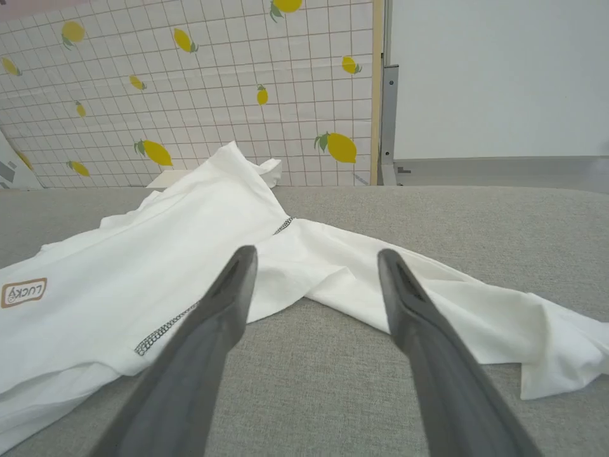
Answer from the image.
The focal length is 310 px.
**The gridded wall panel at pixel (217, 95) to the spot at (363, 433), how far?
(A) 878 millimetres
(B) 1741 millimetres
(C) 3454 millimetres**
A

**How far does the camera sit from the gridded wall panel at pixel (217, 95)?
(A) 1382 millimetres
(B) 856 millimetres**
B

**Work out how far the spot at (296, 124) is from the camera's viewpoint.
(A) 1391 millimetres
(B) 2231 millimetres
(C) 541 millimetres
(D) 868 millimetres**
D

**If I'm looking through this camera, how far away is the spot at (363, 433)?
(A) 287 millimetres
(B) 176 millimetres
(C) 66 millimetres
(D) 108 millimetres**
B

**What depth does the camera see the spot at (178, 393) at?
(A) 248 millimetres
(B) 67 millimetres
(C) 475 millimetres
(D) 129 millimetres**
B

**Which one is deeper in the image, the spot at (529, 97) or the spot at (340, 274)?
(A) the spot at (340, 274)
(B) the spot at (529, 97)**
B

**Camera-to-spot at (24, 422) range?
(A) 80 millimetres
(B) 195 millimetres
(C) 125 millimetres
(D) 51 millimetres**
B

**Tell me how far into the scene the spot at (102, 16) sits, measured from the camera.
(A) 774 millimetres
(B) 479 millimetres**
A

